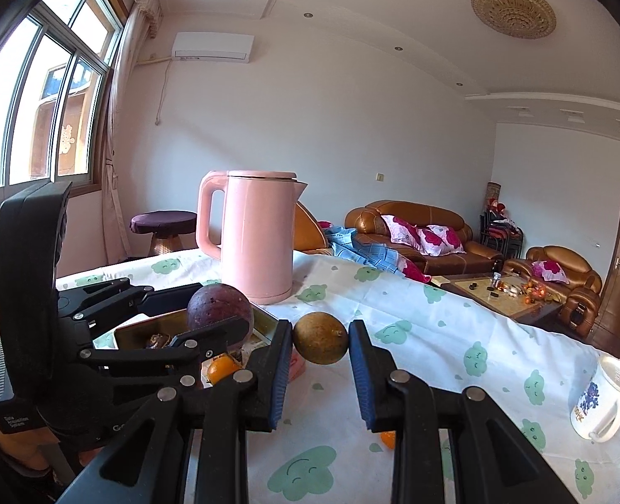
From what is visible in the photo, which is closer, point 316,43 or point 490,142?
point 316,43

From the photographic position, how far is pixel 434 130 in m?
2.971

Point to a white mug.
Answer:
(604, 398)

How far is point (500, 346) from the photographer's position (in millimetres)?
300

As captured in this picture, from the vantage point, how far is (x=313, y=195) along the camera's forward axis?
8.831 ft

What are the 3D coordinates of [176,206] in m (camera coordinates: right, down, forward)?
(-1.305, -0.456, 2.225)

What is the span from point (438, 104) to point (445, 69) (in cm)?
58.1

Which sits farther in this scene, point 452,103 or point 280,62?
point 452,103

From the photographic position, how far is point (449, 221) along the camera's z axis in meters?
3.072

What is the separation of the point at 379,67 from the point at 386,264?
2548 millimetres

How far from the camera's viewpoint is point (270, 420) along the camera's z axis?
64mm

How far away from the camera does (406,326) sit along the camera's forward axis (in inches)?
15.13

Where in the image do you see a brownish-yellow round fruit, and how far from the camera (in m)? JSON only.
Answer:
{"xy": [320, 338], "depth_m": 0.110}

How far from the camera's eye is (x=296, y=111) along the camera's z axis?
7.723 ft

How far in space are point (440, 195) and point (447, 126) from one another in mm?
1074

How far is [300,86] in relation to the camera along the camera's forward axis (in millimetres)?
2279

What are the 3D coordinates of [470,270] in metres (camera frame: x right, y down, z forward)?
(1.823, 0.196, 2.478)

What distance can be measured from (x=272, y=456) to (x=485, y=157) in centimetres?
486.4

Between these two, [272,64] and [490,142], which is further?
[490,142]
